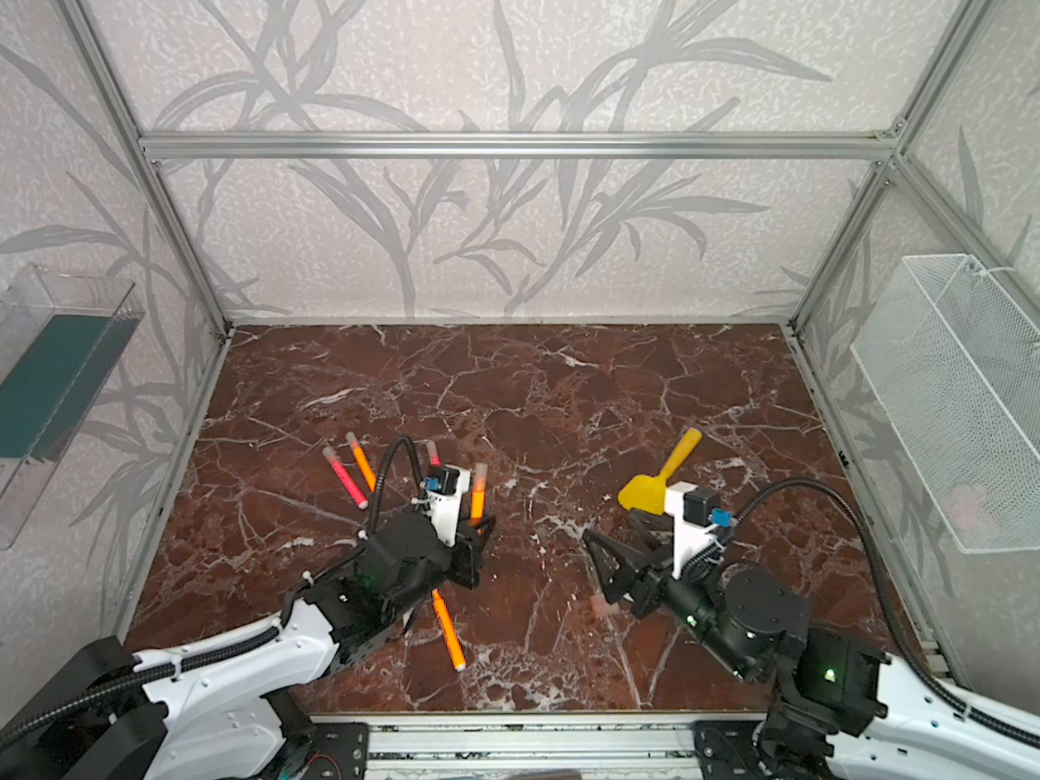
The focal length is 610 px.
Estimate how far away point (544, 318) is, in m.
1.26
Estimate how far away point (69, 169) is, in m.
0.85
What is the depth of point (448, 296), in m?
1.24
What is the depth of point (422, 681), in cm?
81.5
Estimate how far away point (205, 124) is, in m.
0.96
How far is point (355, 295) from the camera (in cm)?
123.7
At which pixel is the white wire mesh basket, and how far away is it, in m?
(1015, 444), 0.634 m
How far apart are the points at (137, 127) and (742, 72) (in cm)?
92.3
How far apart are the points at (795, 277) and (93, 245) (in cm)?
122.7
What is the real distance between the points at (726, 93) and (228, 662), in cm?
98.3
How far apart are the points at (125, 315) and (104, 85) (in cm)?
36.3
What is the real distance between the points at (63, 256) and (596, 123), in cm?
80.0
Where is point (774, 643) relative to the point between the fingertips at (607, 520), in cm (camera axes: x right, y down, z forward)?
11.2, 6.7, -17.3
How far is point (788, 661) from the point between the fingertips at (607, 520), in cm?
23.0
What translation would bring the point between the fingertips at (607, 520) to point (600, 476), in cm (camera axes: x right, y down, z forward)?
5.0, -0.2, 30.6
